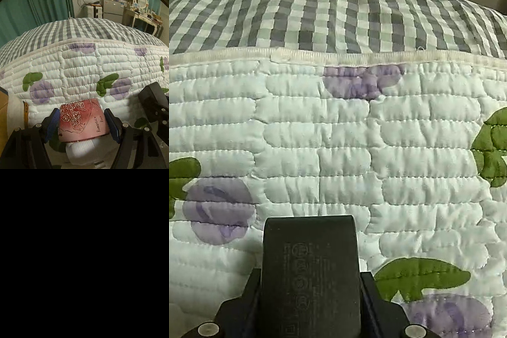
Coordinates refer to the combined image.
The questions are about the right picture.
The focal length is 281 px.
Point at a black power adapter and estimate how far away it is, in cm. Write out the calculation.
Position in the image: (310, 300)
Edges: (258, 298), (361, 296)
Size in pixels = √((361 - 258)² + (298 - 296)²) = 103 px
True size ≈ 3.7 cm
Distance from the camera = focal length × true size / size in pixels = 281 × 3.7 / 103 = 10.1 cm
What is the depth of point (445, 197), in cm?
13.2
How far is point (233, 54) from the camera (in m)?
0.144
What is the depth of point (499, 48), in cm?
17.0
